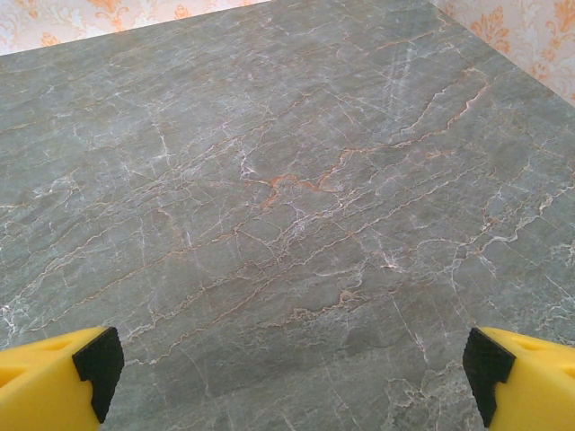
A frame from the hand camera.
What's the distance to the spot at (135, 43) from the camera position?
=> 0.339 m.
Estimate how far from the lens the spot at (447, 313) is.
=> 0.155 m.
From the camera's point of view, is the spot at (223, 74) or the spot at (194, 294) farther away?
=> The spot at (223, 74).
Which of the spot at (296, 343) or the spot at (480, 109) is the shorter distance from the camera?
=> The spot at (296, 343).
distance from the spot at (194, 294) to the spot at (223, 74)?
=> 0.196 m.
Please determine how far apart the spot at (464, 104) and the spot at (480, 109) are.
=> 0.010 m.
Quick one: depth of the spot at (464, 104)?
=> 0.243 m.
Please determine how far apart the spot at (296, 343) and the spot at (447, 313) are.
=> 0.068 m.
